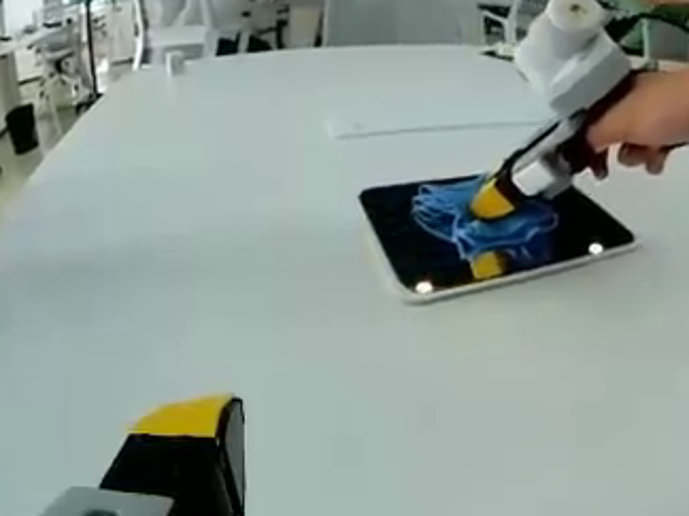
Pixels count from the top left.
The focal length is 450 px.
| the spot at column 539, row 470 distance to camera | 8.3 inches |
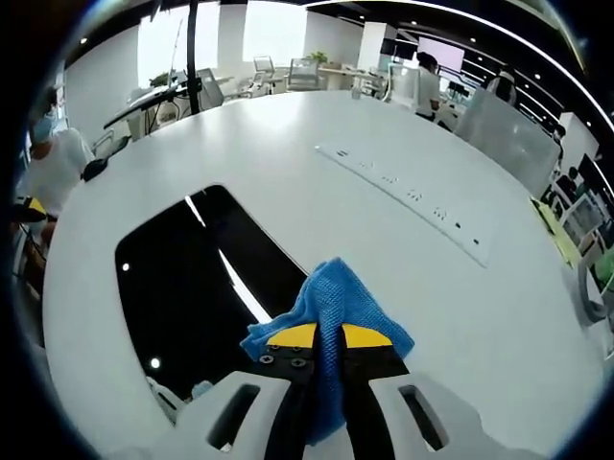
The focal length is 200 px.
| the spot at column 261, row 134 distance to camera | 13.4 inches |
